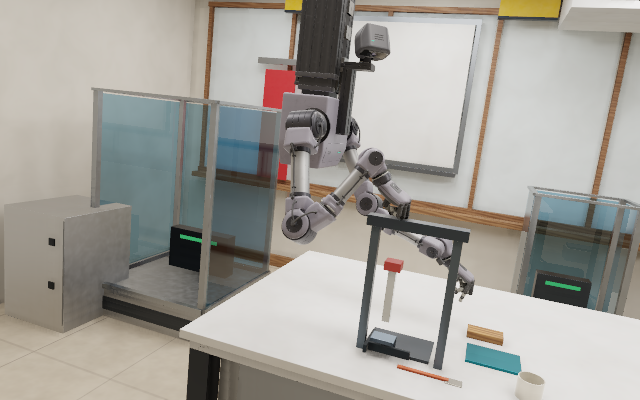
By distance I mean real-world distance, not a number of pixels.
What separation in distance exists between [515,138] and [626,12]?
123.0 cm

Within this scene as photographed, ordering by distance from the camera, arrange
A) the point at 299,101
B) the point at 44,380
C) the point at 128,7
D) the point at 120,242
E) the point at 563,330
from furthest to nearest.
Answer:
the point at 128,7, the point at 120,242, the point at 44,380, the point at 563,330, the point at 299,101

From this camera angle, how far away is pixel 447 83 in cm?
413.3

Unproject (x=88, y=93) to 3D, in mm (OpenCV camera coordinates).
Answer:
(-1943, -894, 3886)

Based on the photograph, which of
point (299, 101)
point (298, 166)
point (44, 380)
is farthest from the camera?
point (44, 380)

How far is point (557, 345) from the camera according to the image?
177.3 centimetres

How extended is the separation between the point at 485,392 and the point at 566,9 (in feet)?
10.29

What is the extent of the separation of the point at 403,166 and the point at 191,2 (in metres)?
2.87

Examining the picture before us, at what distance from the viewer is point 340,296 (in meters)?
2.03

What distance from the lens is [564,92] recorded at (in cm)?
388.8

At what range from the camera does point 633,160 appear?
3777 millimetres

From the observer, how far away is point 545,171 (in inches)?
157.90

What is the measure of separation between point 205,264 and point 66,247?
91.0 cm

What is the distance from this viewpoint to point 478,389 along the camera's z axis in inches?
55.15

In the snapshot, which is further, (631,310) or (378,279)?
(631,310)

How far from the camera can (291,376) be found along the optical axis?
146.6 cm

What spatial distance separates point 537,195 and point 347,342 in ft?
7.71

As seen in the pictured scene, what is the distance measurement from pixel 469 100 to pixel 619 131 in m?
1.21

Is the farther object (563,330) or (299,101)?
(563,330)

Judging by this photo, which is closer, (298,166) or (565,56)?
(298,166)

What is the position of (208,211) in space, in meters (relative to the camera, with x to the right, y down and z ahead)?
(-0.726, 0.075, 3.013)

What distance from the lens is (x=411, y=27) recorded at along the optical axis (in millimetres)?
4181

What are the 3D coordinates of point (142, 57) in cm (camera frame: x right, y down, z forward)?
(-168.7, -135.4, 439.9)
